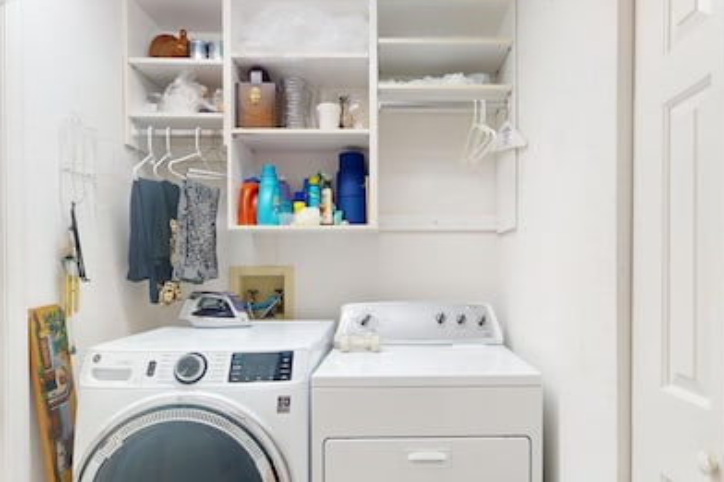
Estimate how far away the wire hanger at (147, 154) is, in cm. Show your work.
Endpoints: (151, 125), (133, 180)
Actual span ≈ 25.0 cm
Span in pixels = √((151 - 133)² + (180 - 125)²) = 58 px
Focal length ≈ 540 px
Distance = focal length · actual span / span in pixels = 540 · 25.0 / 58 = 232.8 cm
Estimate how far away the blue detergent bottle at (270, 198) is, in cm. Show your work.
Endpoints: (270, 163), (267, 225)
Actual span ≈ 26.5 cm
Span in pixels = √((270 - 267)² + (225 - 163)²) = 62 px
Distance = focal length · actual span / span in pixels = 540 · 26.5 / 62 = 230.8 cm
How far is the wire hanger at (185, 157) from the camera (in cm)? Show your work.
Endpoints: (201, 130), (167, 170)
Actual span ≈ 23.4 cm
Span in pixels = √((201 - 167)² + (170 - 130)²) = 52 px
Distance = focal length · actual span / span in pixels = 540 · 23.4 / 52 = 243.0 cm
